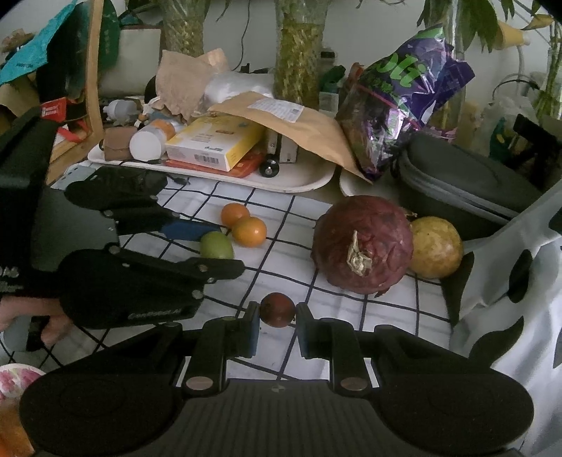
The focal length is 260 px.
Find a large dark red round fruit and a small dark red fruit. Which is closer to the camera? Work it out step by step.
Large dark red round fruit: pixel (363, 244), depth ≈ 16.3 cm
Small dark red fruit: pixel (277, 309), depth ≈ 14.0 cm
Comparison: 14.0 < 16.3
Closer to the camera: small dark red fruit
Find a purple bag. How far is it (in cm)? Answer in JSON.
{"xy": [404, 105], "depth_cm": 24.1}
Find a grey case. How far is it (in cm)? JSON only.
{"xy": [457, 182], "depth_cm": 19.6}
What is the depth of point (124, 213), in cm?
17.0
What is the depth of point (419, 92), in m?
0.228
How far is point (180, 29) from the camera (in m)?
0.328
